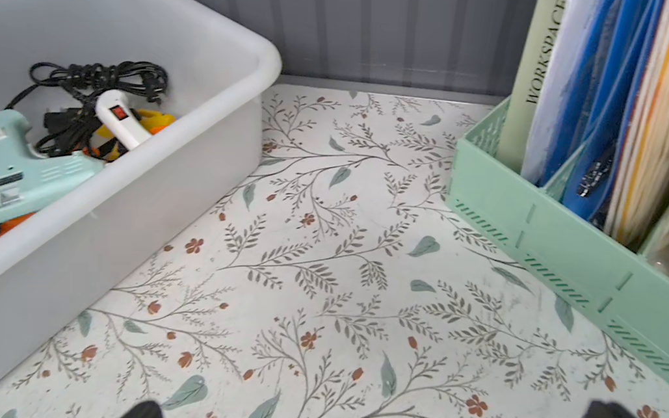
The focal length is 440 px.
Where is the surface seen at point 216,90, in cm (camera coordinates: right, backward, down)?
(-13.0, -50.3, -12.7)

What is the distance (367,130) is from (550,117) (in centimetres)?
22.3

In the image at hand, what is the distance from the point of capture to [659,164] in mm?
308

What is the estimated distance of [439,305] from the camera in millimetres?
381

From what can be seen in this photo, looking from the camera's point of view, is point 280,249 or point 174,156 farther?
point 280,249

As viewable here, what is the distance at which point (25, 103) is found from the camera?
54.2cm

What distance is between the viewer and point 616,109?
12.93 inches

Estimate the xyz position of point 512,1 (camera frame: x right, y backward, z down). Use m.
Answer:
(0.209, -0.477, -0.227)

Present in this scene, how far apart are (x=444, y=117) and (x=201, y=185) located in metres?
0.289

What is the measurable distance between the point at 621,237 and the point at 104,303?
17.78 inches

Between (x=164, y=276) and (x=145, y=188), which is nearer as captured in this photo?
(x=145, y=188)

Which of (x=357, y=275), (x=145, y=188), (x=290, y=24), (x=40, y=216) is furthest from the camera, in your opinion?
(x=290, y=24)

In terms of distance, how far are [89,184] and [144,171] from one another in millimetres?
35

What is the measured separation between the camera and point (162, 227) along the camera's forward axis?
0.410 meters

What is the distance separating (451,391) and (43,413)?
0.303m

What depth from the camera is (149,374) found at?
1.212 ft

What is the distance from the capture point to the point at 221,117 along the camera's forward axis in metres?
0.370

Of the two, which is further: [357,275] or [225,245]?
[225,245]

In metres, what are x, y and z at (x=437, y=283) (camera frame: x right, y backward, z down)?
(0.095, -0.394, 0.061)

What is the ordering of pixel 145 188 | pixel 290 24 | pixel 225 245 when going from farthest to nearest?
pixel 290 24 > pixel 225 245 > pixel 145 188

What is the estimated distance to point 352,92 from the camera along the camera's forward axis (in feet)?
1.832

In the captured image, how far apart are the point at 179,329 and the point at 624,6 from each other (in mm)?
415

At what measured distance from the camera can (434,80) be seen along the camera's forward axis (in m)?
0.582
